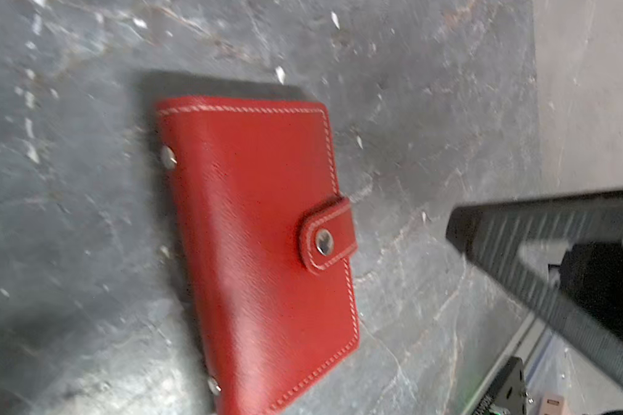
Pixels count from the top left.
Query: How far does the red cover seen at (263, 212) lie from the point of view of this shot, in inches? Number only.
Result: 5.8
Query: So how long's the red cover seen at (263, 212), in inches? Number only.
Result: 4.1
